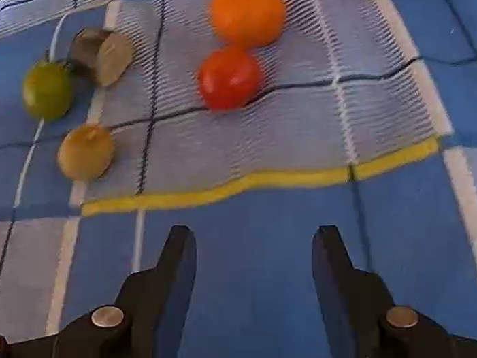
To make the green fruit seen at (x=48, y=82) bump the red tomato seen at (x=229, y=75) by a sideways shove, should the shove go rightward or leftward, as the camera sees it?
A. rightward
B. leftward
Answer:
A
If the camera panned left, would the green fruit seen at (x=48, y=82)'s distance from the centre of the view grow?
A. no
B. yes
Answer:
A
